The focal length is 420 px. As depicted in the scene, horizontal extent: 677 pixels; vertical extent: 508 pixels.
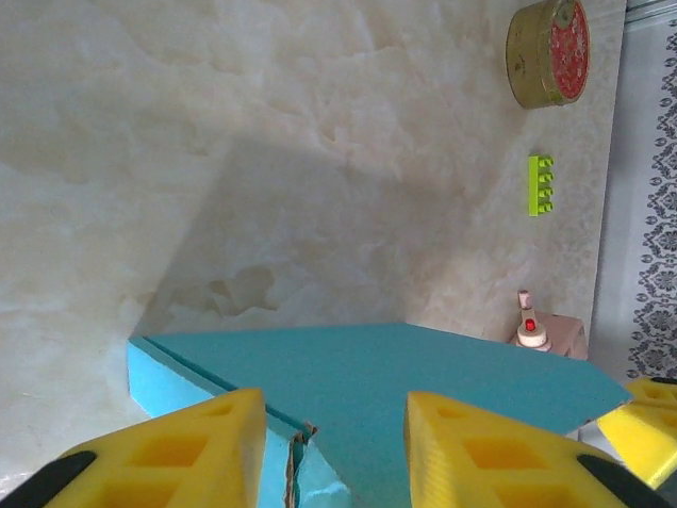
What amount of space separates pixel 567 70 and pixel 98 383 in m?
0.454

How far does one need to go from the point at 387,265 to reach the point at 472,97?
173mm

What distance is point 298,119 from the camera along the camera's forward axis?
0.245 m

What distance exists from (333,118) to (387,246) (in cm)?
9.8

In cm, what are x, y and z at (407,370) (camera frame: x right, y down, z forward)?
(3.0, 5.1, 18.3)

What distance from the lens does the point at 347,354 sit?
0.657ft

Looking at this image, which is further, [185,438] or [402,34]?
[402,34]

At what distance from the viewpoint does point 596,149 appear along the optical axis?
58.1 cm

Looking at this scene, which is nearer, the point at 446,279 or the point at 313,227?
the point at 313,227

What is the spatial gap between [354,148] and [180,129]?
11.6cm

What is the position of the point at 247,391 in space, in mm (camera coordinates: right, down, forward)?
(-19, 29, 87)

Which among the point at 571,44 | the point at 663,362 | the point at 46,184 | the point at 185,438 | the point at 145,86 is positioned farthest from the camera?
the point at 663,362

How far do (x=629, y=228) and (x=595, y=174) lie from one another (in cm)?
14.3

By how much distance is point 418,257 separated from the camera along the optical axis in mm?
332

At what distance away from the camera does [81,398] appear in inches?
7.07

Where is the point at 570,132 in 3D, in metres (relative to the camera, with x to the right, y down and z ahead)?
(0.284, -0.149, 0.515)

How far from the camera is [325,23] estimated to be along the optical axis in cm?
25.2

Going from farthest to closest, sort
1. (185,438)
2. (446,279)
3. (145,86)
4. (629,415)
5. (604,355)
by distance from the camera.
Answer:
(604,355) → (446,279) → (629,415) → (145,86) → (185,438)

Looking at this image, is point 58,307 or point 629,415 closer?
point 58,307

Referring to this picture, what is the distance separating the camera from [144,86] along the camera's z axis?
0.614 ft

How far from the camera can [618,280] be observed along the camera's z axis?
2.185 ft

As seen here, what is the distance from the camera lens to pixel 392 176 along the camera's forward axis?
0.996ft

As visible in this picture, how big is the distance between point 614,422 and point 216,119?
258 mm
